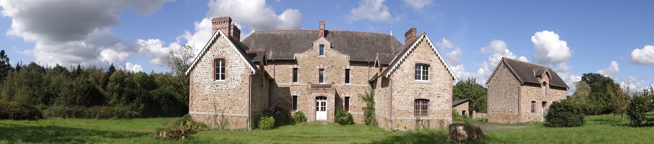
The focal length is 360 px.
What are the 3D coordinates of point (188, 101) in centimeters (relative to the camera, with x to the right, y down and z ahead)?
(-1332, 286, 3429)

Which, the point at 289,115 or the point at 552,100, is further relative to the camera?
the point at 552,100

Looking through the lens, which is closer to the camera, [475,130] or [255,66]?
[475,130]

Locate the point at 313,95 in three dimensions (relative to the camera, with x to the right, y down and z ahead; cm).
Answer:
(-92, 155, 2368)

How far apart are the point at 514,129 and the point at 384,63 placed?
324 inches

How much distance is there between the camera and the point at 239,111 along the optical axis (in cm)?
1939

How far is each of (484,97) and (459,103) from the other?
996cm

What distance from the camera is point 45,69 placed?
114 feet

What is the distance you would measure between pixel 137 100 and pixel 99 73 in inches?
417

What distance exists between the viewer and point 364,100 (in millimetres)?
24587

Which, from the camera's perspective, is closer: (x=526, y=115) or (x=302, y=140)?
(x=302, y=140)

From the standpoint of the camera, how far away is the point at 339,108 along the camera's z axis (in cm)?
2456

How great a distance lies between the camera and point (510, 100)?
1131 inches

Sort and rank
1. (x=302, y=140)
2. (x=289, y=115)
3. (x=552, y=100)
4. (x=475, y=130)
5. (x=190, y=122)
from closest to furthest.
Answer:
(x=475, y=130), (x=302, y=140), (x=190, y=122), (x=289, y=115), (x=552, y=100)

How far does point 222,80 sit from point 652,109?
73.7ft

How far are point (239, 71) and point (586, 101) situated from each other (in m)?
38.4

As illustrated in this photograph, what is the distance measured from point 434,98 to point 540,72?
1476cm

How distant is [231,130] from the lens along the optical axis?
19346mm

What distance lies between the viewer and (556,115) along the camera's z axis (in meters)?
21.9

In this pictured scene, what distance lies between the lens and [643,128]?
16.4m

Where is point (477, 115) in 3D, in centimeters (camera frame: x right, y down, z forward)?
(1509, 437, 3574)

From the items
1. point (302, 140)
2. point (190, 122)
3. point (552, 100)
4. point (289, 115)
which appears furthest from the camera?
point (552, 100)

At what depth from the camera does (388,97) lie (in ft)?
66.7
